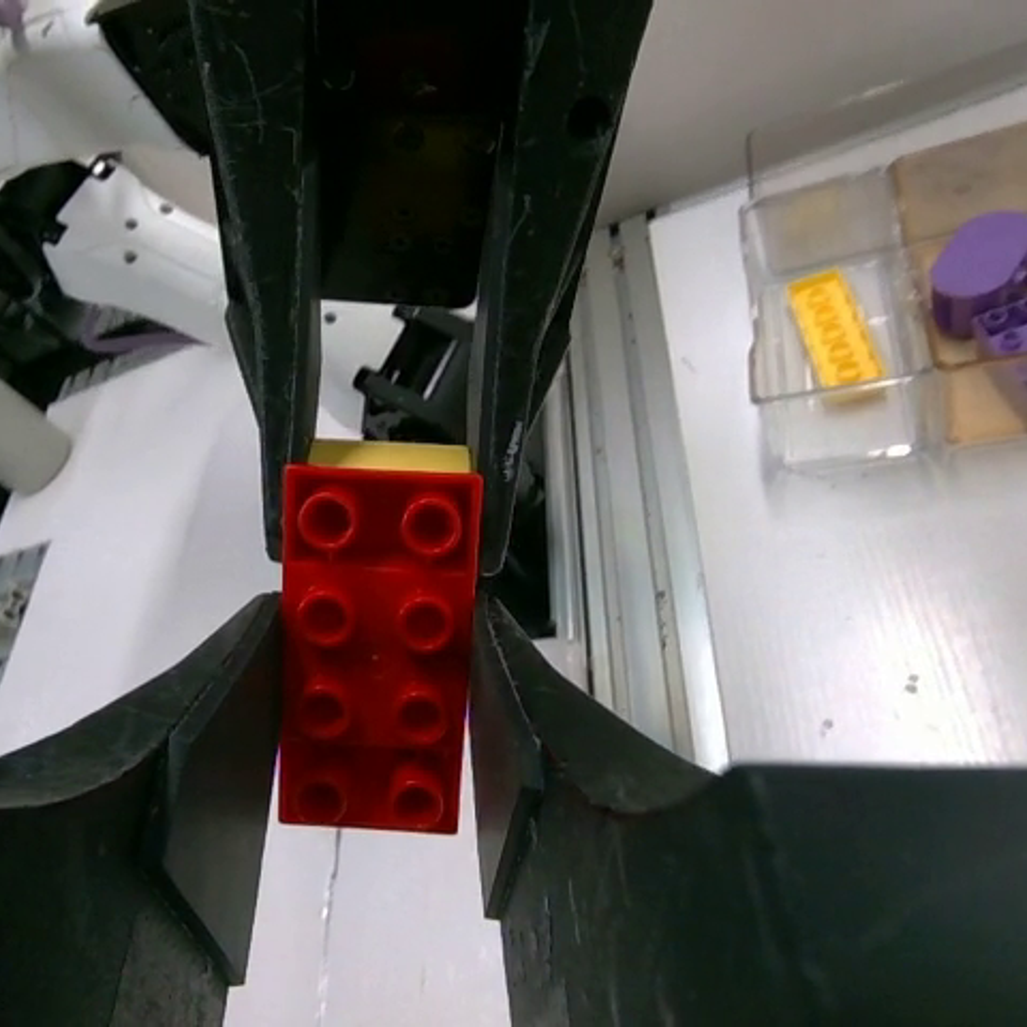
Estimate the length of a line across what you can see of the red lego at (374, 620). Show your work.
Real size ≈ 6.0 cm
Endpoints: (364, 825), (383, 471)
Apparent size = √((383 - 364)² + (825 - 471)²) = 355 px
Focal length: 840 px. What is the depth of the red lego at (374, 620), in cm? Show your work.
Depth = focal length × real size / apparent size = 840 × 6.0 / 355 = 14.2 cm
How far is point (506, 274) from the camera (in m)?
0.147
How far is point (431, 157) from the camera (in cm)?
17.6
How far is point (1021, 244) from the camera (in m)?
0.431
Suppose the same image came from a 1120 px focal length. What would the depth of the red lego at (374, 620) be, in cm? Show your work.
Depth = focal length × real size / apparent size = 1120 × 6.0 / 355 = 18.9 cm
